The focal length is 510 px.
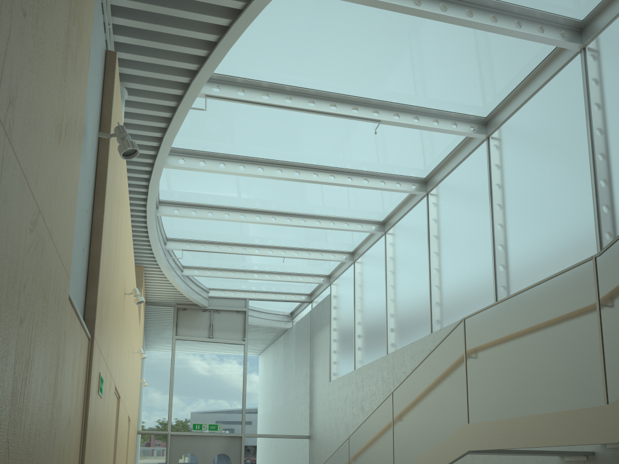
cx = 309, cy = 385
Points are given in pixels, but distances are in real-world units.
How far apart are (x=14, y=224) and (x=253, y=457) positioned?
13062mm

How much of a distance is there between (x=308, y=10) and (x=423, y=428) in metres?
4.50

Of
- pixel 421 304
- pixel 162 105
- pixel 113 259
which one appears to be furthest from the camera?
pixel 421 304

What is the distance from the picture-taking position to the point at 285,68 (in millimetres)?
6087

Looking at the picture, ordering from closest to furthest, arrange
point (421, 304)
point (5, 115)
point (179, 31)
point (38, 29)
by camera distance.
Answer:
point (5, 115), point (38, 29), point (179, 31), point (421, 304)

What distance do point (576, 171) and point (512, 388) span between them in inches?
124

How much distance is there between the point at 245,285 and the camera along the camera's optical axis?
14348 mm

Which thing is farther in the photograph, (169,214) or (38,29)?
(169,214)

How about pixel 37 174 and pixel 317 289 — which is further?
pixel 317 289

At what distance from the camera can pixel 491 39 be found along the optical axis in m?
5.81

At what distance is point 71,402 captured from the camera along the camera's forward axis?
270cm

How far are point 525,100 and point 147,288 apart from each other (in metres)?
9.25

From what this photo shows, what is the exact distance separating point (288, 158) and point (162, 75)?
113 inches

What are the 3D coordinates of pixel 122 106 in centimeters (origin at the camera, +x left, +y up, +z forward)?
(198, 295, 543)

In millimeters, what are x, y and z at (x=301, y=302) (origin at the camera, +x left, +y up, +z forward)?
(225, 2468, 15324)

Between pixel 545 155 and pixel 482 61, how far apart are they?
135cm

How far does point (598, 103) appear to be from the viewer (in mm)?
5474

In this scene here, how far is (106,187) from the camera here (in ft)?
11.3

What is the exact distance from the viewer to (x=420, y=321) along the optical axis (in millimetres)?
8936

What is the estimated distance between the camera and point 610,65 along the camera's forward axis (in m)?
5.35

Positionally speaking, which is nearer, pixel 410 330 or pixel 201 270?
pixel 410 330

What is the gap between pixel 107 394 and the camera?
442 cm

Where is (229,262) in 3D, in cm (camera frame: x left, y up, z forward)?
(195, 300, 1250)
